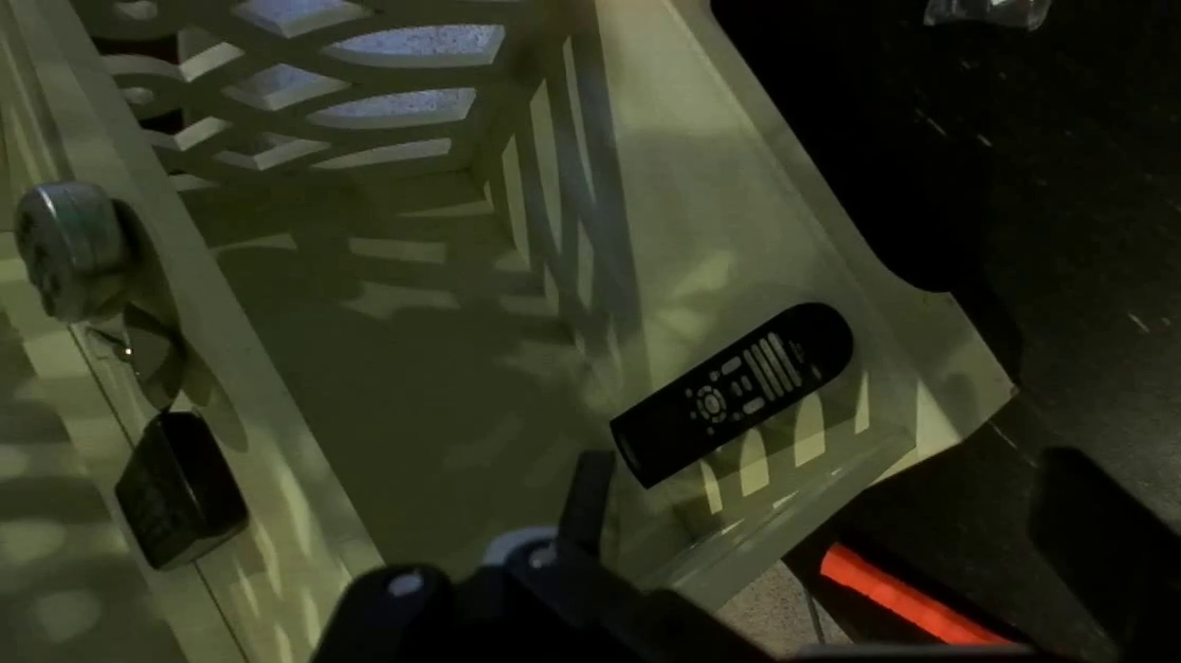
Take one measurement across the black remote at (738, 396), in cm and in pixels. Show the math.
True span ~ 5.4 cm
Opposite edges: (713, 355), (756, 424)
Apparent span = sqrt((756 - 713)**2 + (424 - 355)**2) = 81 px
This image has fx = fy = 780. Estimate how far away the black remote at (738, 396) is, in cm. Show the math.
Distance = focal length * true span / apparent span = 780 * 5.4 / 81 = 52.0 cm
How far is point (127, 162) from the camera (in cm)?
27.9
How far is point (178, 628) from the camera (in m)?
0.409
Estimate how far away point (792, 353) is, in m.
0.468
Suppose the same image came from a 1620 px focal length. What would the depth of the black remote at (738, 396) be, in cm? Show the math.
Distance = focal length * true span / apparent span = 1620 * 5.4 / 81 = 108.0 cm
